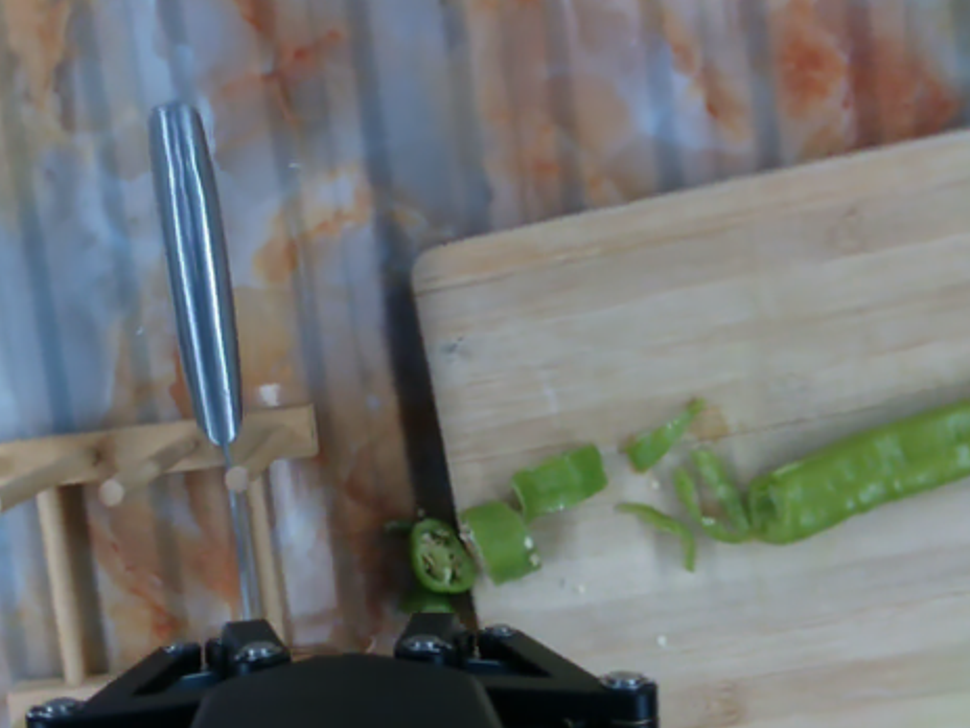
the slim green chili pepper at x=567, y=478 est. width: 0.8 inches
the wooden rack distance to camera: 16.4 inches
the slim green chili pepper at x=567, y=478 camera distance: 15.0 inches
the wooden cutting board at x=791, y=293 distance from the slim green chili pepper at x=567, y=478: 4.5 inches
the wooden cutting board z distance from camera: 14.9 inches
